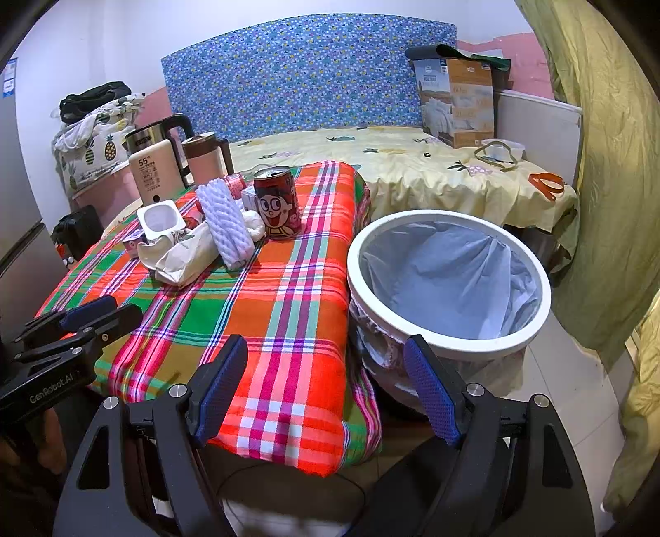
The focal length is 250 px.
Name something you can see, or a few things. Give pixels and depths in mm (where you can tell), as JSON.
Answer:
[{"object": "yellow sheet", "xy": [413, 165], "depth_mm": 732}, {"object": "curtain", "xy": [611, 165]}, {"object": "cardboard box", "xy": [458, 99], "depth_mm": 888}, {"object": "white-rimmed bin", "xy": [450, 281], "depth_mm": 347}]

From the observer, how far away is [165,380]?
0.17 meters

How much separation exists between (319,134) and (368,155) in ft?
1.94

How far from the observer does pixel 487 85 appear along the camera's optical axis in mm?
809

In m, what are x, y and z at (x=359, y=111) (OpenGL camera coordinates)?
(0.231, 0.999, -1.320)

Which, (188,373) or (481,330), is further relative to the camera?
(481,330)

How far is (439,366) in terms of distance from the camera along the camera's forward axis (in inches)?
3.29

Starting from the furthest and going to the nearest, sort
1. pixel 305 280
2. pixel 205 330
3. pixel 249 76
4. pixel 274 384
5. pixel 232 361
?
pixel 249 76 → pixel 305 280 → pixel 205 330 → pixel 274 384 → pixel 232 361

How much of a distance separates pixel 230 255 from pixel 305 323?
11.8 centimetres

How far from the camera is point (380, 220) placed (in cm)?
32.5

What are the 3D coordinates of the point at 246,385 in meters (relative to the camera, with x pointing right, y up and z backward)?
(-0.056, -0.081, -0.168)

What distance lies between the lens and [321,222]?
340mm

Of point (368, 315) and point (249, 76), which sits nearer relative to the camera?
point (368, 315)

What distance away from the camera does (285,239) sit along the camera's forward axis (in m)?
0.32

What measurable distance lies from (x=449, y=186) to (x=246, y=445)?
75.3 centimetres

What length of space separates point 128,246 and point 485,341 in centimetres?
47.5

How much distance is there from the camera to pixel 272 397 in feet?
0.52

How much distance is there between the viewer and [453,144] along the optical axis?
1050 mm
